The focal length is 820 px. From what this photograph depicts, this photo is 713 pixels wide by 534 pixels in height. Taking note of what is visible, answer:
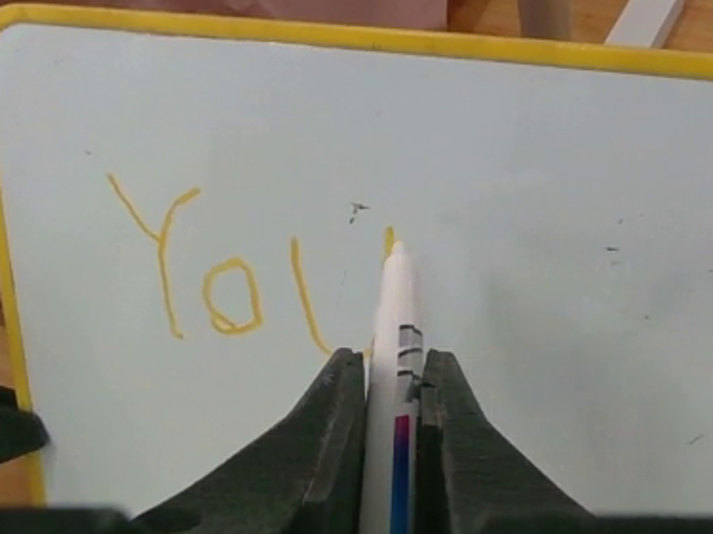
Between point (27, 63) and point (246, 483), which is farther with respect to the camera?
point (27, 63)

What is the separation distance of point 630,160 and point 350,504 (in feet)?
0.409

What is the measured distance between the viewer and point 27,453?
313 millimetres

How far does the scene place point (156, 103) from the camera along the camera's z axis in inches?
9.79

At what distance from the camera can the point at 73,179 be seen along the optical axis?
26.9cm

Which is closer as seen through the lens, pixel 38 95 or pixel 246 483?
pixel 246 483

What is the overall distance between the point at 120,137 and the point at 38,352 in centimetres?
9.2

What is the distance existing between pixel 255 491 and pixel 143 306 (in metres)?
0.199

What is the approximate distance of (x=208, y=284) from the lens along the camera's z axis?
0.260m

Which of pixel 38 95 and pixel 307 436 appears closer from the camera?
pixel 307 436

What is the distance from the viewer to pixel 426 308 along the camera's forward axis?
0.230 metres

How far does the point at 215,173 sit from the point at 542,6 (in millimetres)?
187

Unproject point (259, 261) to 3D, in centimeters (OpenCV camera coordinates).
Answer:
(-2.8, -0.2, 25.0)

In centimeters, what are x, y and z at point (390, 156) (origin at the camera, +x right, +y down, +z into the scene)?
(1.0, -3.0, 22.2)

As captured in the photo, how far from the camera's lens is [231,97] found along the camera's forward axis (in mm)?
238

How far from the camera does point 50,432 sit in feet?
1.027

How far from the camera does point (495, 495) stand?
82 millimetres

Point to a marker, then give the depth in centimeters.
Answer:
(398, 289), 16.9 centimeters
